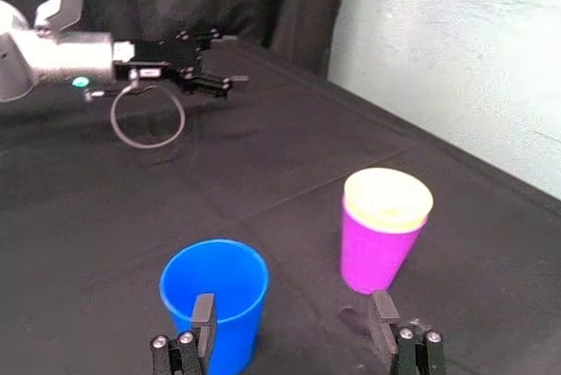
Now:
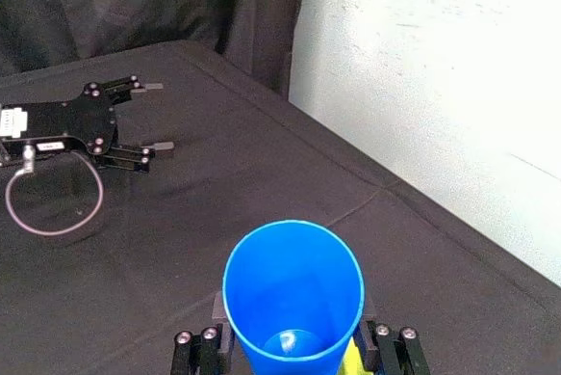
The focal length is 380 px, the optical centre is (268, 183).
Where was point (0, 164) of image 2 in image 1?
[103, 93]
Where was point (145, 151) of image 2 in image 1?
[225, 80]
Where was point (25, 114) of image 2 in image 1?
[132, 46]
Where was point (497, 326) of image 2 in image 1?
[526, 234]
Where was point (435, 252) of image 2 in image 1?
[468, 184]
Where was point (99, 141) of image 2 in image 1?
[190, 68]
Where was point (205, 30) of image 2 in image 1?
[253, 29]
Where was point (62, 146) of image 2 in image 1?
[158, 73]
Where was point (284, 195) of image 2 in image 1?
[332, 142]
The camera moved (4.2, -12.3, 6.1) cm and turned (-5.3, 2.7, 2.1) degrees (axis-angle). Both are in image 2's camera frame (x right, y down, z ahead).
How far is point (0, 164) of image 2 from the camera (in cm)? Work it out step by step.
Match in image 1: (103, 93)
Lens distortion: small
Corrected for the turn = (103, 93) rotated by (5.3, -2.7, -2.1) degrees = (72, 59)
Disparity in y = 59 - 164 = -105 px
Pixels from centre = 59 - 183 = -124 px
Depth = (focal length * move down - pixels from centre * move ahead) / disparity = (380 * (-12.3) - (-124) * 6.1) / (-105) = (-4674 - (-756.4)) / (-105) = -3917.6 / (-105) = 37.3 cm
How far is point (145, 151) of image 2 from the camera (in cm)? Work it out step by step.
Match in image 1: (225, 80)
Lens distortion: small
Corrected for the turn = (225, 80) rotated by (5.3, -2.7, -2.1) degrees = (201, 42)
Disparity in y = 42 - 151 = -109 px
Pixels from centre = 42 - 183 = -141 px
Depth = (focal length * move down - pixels from centre * move ahead) / disparity = (380 * (-12.3) - (-141) * 6.1) / (-109) = (-4674 - (-860.1)) / (-109) = -3813.9 / (-109) = 35.0 cm
